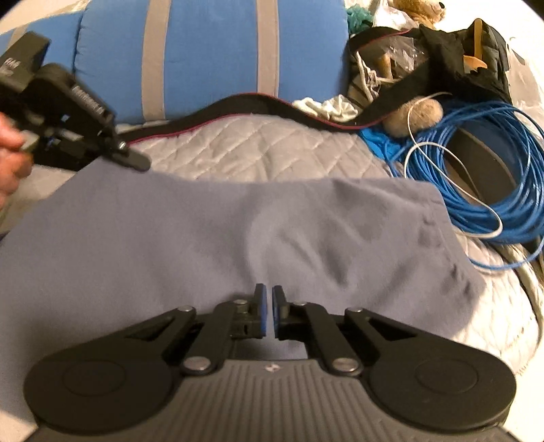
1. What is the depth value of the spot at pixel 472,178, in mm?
339 mm
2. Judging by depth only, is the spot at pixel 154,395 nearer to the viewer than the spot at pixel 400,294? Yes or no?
yes
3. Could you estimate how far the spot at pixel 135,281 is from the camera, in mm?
165 mm
